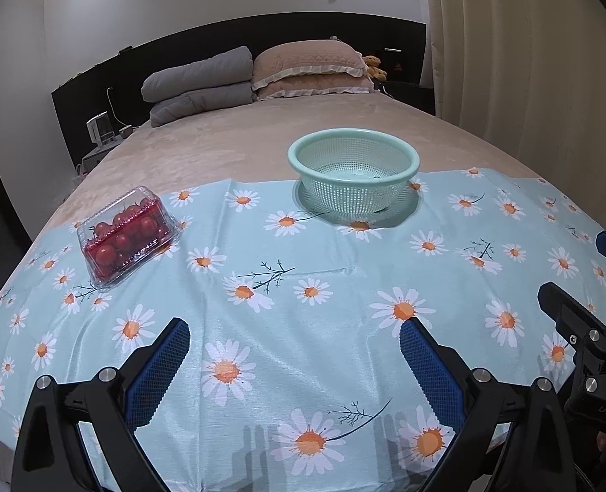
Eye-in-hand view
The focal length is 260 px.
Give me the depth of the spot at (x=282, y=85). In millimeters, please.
About 1271mm.
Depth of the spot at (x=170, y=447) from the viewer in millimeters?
About 156mm.
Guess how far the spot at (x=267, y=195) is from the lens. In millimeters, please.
About 435mm.
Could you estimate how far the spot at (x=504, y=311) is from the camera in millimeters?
About 231mm.
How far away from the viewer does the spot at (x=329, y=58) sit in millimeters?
About 1180mm.
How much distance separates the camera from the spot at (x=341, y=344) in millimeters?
About 232mm.
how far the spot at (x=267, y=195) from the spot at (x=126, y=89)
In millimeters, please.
About 1807mm.
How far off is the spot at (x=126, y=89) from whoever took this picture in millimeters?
About 1305mm.
